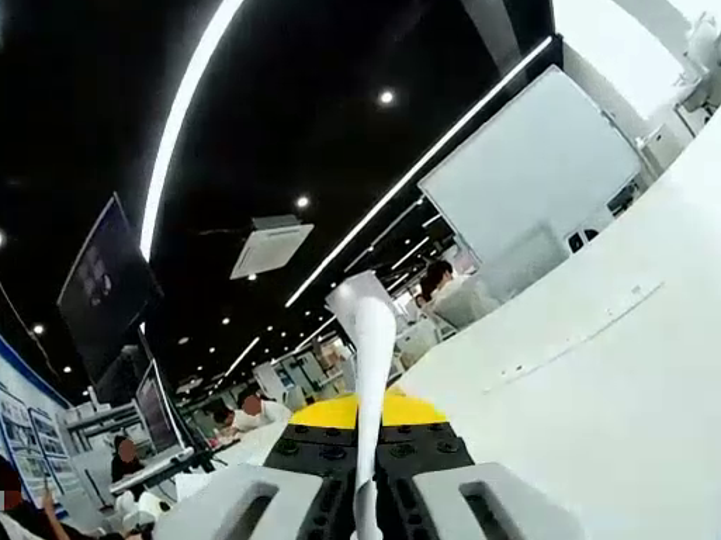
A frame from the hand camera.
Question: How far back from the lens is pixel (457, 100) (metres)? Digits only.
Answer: 3.43

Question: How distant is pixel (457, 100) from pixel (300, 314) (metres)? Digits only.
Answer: 4.38

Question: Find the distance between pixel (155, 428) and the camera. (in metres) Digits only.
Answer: 0.61

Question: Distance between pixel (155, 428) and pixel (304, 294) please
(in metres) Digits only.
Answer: 4.88

